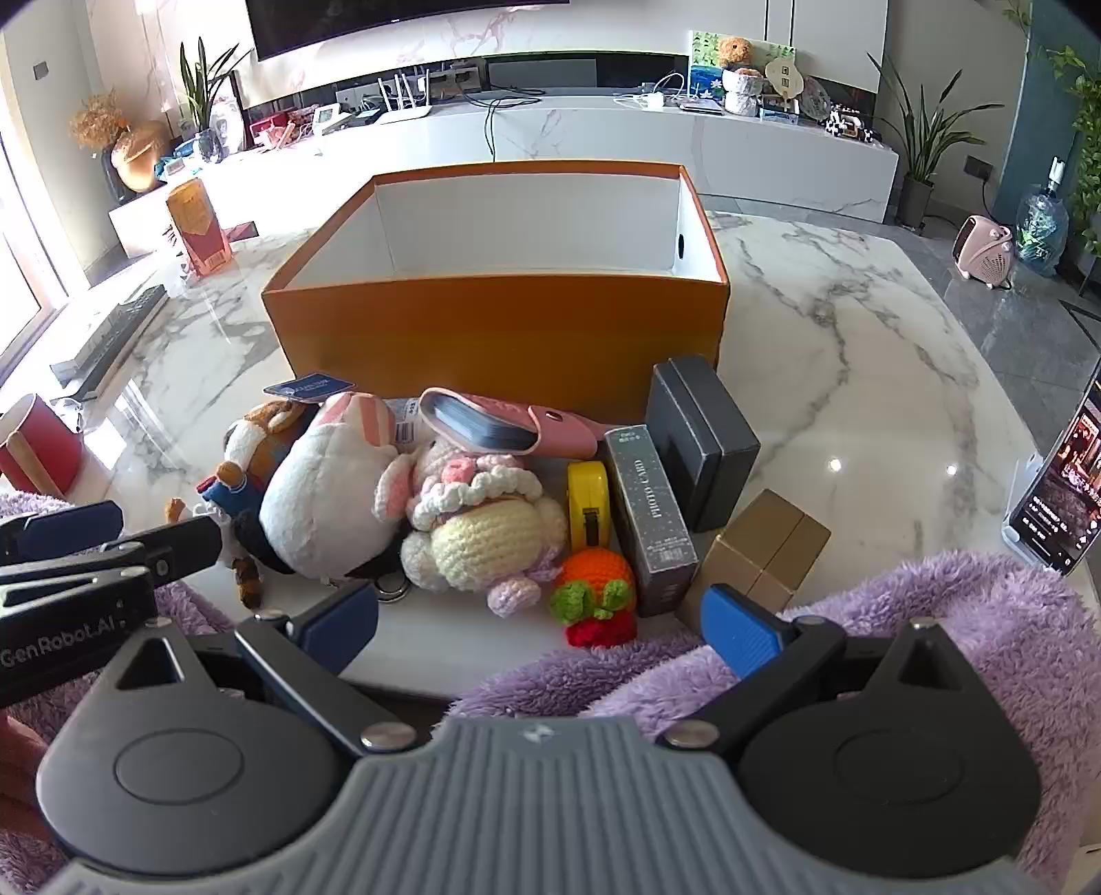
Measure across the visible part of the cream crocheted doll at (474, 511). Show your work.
Physical size ≈ 6.8 cm
Edge pixels: (447, 589), (494, 455)
Size in the image = √((494 - 447)² + (589 - 455)²) = 142 px
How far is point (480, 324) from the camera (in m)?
0.30
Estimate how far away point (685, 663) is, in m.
0.18
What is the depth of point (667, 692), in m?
0.17
